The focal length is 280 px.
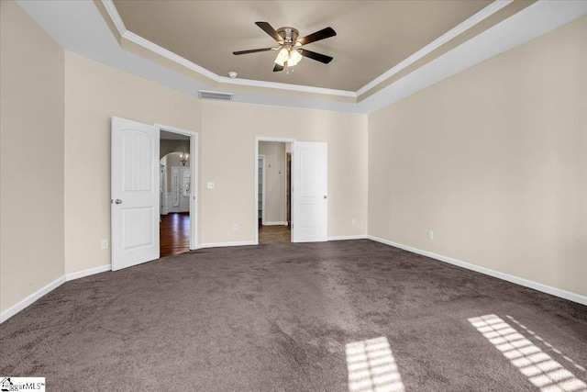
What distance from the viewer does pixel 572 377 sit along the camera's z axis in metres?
1.64

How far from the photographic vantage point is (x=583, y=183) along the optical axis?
272 cm

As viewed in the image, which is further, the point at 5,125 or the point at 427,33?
the point at 427,33

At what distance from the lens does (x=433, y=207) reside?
14.6 ft

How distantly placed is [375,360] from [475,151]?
321 centimetres

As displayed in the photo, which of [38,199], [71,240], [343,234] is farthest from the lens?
[343,234]

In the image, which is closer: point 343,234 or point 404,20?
point 404,20

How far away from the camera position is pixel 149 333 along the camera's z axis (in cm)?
212

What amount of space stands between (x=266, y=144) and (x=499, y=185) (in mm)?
6739

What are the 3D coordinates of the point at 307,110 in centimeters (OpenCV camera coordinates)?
(30, -178, 582)

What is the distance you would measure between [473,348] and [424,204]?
3007 mm

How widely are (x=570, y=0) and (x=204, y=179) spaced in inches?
202

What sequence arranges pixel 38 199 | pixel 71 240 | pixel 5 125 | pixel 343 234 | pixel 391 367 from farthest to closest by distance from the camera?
1. pixel 343 234
2. pixel 71 240
3. pixel 38 199
4. pixel 5 125
5. pixel 391 367

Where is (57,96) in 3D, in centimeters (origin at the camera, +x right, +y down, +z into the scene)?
(-269, -113, 318)

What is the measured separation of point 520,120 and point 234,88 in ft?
13.7

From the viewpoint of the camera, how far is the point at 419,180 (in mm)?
4750

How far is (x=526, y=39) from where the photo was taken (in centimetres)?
312

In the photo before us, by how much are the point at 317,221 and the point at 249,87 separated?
2946 mm

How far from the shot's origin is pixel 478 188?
12.3 ft

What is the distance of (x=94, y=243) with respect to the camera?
3658 millimetres

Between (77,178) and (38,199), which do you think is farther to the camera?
(77,178)

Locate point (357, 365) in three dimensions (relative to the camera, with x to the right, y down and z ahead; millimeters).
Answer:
(398, 1059, 1744)

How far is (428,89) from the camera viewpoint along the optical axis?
454cm
